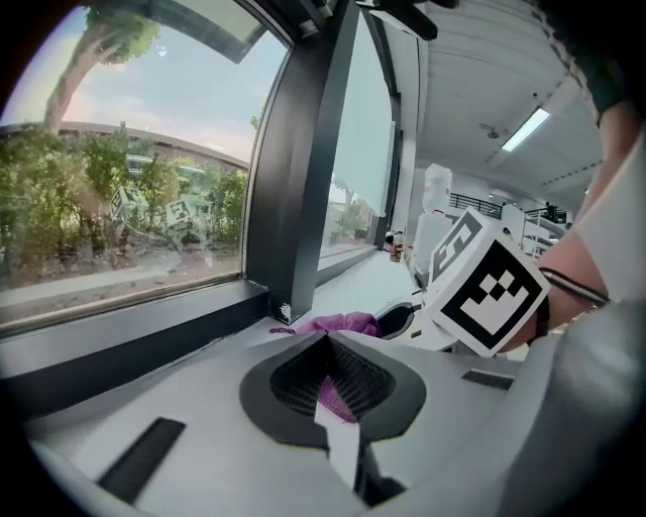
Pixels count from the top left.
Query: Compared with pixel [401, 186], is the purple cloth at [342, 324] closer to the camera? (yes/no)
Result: yes
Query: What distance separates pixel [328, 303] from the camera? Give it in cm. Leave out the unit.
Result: 35.1
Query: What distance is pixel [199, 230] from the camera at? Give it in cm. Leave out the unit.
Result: 20.3
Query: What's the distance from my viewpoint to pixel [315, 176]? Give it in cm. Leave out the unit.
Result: 22.0
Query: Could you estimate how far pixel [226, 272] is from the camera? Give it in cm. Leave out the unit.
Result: 26.1
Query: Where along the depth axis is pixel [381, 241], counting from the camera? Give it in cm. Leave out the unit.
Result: 167.5
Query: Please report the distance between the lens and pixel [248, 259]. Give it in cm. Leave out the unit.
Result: 27.4
